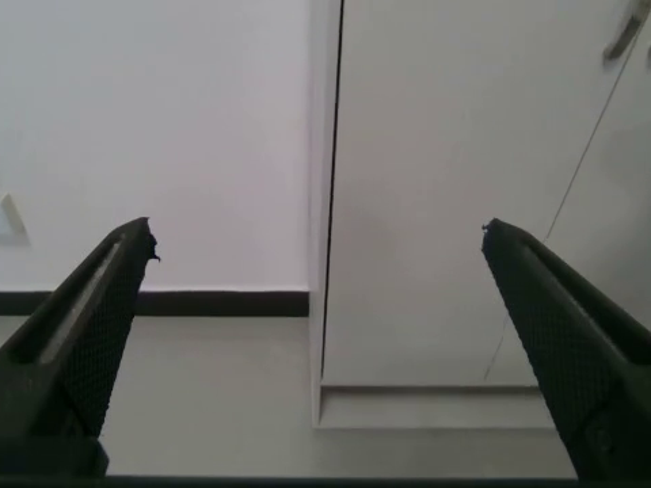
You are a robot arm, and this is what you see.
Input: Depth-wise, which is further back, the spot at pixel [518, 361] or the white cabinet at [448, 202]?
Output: The spot at pixel [518, 361]
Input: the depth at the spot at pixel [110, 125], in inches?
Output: 22.9in
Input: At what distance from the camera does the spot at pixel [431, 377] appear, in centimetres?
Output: 59.9cm
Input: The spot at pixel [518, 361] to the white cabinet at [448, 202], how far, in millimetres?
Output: 295mm
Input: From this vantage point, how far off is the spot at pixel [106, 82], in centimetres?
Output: 55.1cm
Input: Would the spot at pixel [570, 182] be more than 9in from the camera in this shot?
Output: Yes
